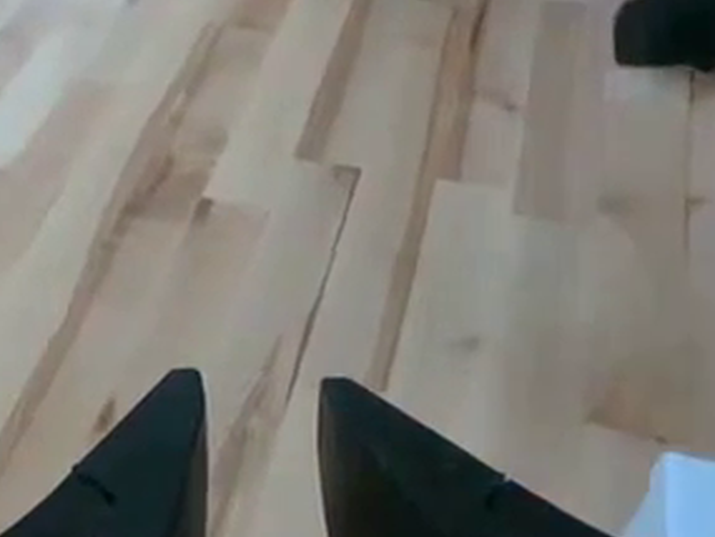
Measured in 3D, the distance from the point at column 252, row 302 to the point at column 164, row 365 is 5.8 cm.
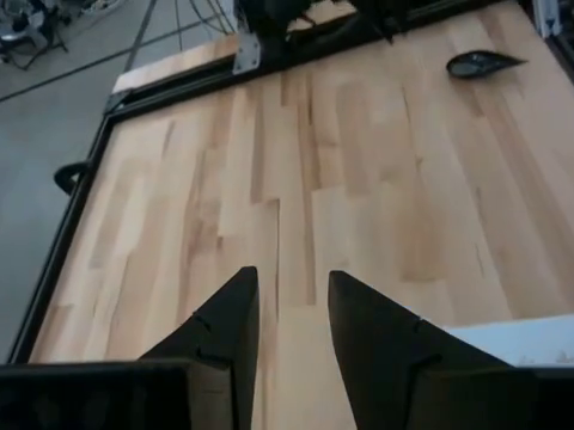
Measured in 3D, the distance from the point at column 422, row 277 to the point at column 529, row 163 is 17.5 cm.
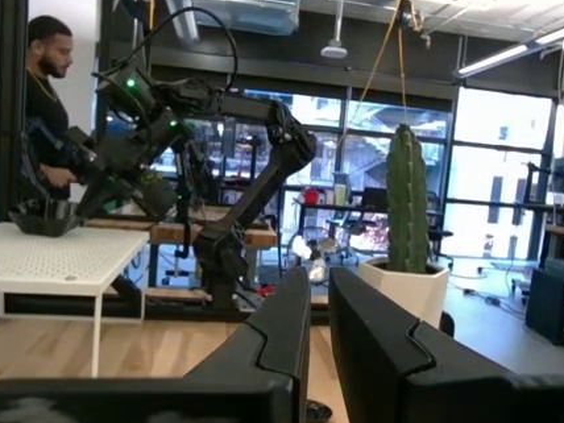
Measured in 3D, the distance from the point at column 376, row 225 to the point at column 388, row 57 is 184.8 cm.
